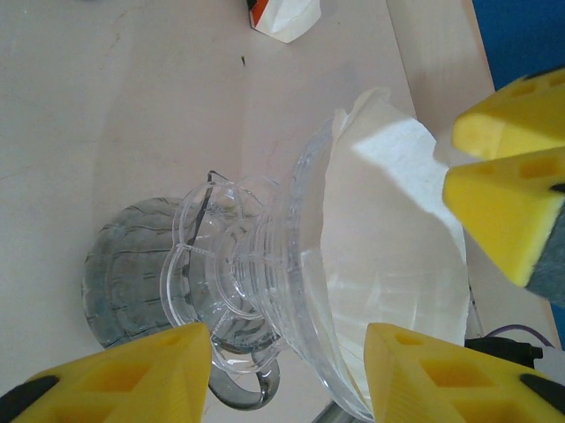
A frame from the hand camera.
Suppose the picture is spun 180°: on which side of the dripper at (256, 264) does the filter at (388, 220) land, right or left? Answer in JSON.
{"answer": "left"}
To touch the filter at (388, 220) and then the dripper at (256, 264), should the gripper travel to the right or left? Answer in JSON.
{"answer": "left"}
